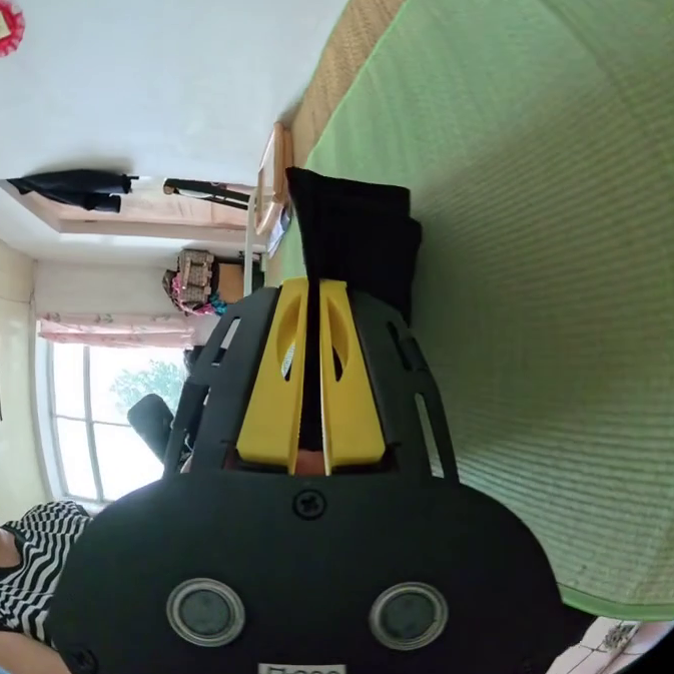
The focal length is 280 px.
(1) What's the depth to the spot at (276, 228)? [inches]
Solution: I'd say 43.4 inches.
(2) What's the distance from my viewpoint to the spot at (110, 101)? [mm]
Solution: The camera is 628 millimetres from the spot at (110, 101).
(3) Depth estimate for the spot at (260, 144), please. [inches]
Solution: About 44.4 inches from the camera.
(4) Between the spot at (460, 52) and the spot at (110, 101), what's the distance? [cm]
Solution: Just about 127.5 centimetres.
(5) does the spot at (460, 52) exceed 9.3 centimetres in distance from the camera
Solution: yep
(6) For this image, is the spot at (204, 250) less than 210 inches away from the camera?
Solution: yep
